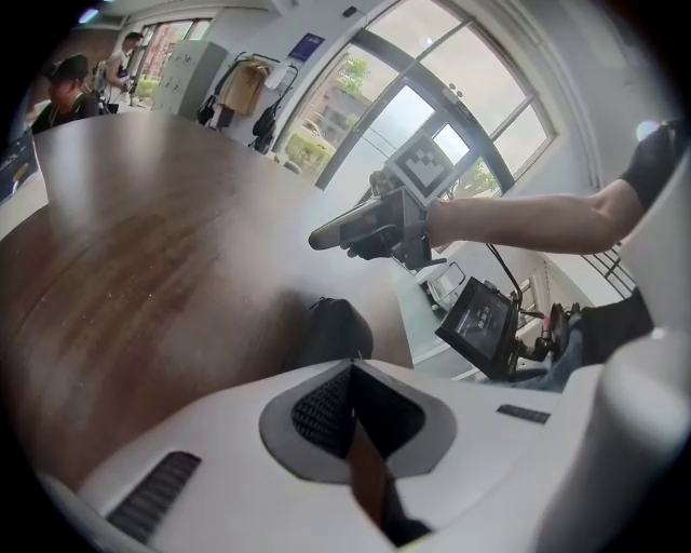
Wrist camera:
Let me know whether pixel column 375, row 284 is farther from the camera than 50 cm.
no
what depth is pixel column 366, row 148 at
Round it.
206 cm
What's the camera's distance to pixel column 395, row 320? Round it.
31 cm
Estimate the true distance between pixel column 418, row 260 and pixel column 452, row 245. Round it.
318 cm
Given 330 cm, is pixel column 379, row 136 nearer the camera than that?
yes
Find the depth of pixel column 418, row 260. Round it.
21 cm
